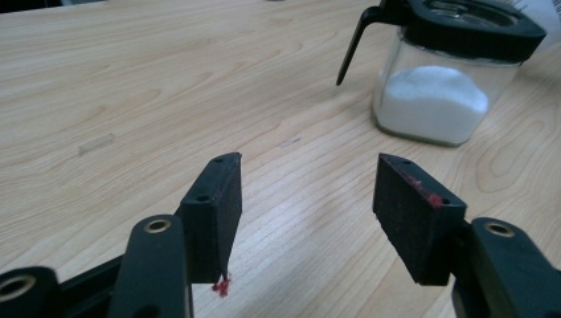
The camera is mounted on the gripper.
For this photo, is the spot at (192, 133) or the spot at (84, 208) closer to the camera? the spot at (84, 208)
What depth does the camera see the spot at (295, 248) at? 144 mm
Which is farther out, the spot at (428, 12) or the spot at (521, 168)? the spot at (521, 168)
